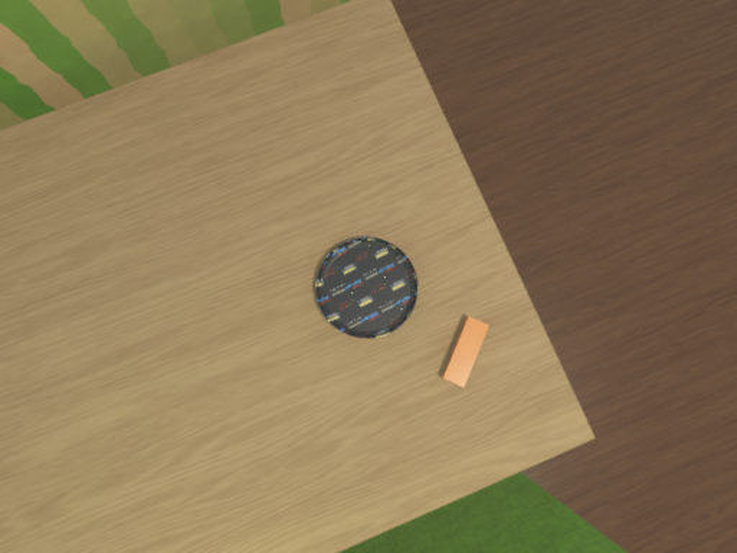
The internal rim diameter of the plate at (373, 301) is 0.138 m.
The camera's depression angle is 81 deg.
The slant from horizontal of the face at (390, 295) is 0 deg.
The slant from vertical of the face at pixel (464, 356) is 90 deg.
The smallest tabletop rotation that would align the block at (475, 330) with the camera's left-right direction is 66 deg.
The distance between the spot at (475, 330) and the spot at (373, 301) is 0.144 m.
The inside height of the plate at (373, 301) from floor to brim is 0.011 m.
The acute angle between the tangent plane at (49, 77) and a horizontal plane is 90 deg.
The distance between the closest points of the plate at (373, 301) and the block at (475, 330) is 0.072 m.
